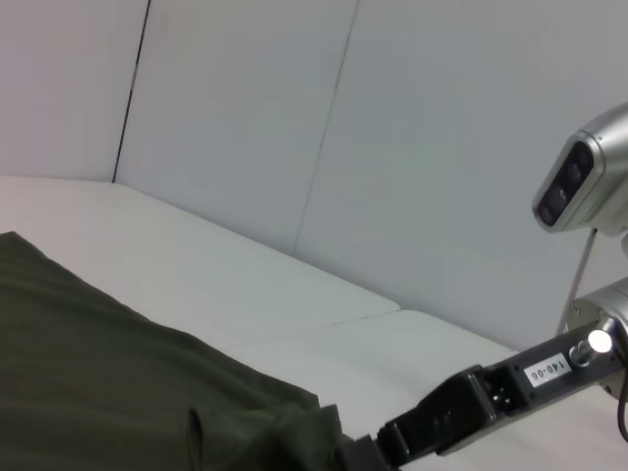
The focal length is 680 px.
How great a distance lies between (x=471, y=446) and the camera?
1.726 ft

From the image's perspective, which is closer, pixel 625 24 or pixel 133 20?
pixel 625 24

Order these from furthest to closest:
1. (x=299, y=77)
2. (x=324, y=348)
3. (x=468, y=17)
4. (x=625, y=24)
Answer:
(x=299, y=77) > (x=468, y=17) > (x=625, y=24) > (x=324, y=348)

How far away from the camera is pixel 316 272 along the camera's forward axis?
3.130 feet

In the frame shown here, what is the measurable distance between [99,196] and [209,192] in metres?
0.171

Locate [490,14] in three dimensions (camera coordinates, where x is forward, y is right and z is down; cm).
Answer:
(84.7, 22.0, -27.5)

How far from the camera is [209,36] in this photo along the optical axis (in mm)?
1087

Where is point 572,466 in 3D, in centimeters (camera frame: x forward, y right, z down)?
(53.7, 20.2, 18.0)

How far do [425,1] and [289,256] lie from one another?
1.321 ft

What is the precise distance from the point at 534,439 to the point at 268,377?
23.1 centimetres

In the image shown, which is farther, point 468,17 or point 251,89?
point 251,89

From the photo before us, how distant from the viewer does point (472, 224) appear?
2.838 ft

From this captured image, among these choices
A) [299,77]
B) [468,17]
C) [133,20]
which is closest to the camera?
[468,17]

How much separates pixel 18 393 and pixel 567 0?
71.1 centimetres

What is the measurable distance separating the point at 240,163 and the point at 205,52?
0.192m

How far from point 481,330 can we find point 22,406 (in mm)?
594

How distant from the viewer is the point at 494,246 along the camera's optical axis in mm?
850

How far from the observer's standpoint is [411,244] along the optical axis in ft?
3.000

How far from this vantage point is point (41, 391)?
1.418ft

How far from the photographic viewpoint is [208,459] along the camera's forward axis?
1.287 feet

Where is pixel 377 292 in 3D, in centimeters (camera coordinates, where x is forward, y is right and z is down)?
(94.4, 8.8, 8.0)

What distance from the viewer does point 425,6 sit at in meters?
0.896
